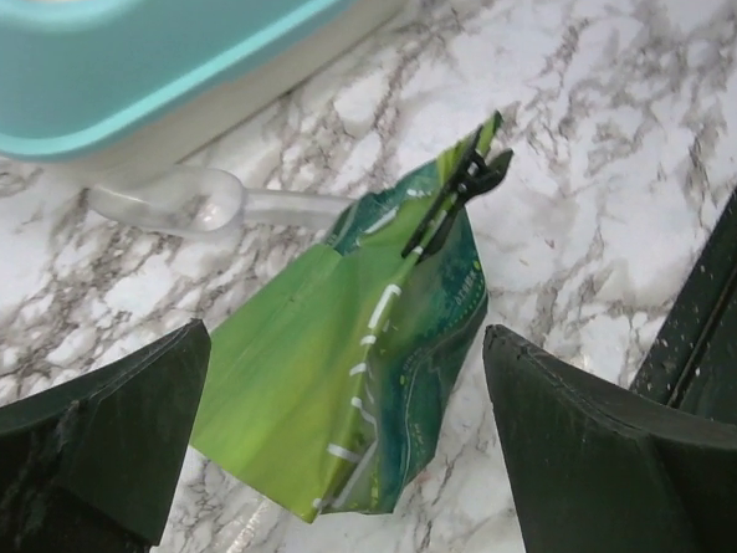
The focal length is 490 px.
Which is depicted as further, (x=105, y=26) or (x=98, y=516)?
(x=105, y=26)

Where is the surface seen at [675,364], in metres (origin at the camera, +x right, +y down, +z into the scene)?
(0.241, 0.069, 0.381)

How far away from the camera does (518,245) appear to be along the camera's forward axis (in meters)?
0.42

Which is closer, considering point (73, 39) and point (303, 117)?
point (73, 39)

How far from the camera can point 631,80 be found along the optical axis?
1.599 ft

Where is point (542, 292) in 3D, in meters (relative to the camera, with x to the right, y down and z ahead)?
(0.143, 0.013, 0.401)

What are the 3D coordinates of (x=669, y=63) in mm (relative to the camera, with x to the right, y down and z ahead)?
(309, -218, 496)

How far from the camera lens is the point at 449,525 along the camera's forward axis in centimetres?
33.6

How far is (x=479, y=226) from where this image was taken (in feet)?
1.39

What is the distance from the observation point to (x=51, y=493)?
0.08 meters

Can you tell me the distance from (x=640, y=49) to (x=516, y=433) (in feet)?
1.75

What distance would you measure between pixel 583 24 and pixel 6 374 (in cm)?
63.2

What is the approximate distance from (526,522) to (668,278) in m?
0.37

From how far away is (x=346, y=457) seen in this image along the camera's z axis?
181mm

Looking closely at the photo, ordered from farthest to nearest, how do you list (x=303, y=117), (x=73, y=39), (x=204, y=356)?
(x=303, y=117), (x=73, y=39), (x=204, y=356)

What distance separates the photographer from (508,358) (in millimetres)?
127

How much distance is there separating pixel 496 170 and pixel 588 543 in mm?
186

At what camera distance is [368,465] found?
7.79 inches

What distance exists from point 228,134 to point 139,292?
168mm

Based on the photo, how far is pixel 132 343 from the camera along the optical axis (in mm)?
380

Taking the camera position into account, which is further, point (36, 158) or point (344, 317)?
point (36, 158)

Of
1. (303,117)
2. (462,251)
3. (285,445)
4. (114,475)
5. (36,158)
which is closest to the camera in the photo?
(114,475)

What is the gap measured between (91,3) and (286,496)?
12.29 inches
